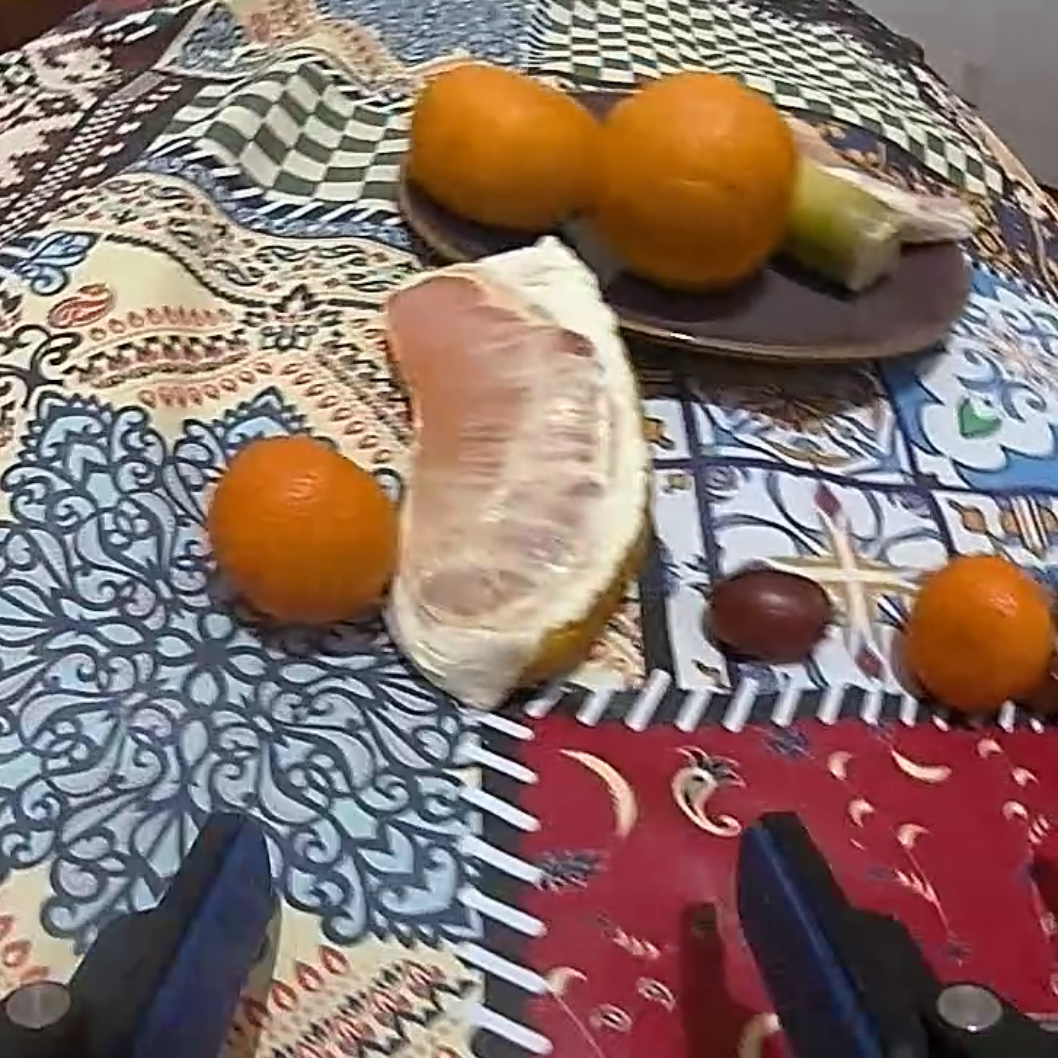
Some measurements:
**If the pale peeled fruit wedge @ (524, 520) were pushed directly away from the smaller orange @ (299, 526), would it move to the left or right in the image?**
right

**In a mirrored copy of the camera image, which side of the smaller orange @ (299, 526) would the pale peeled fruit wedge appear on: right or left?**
left

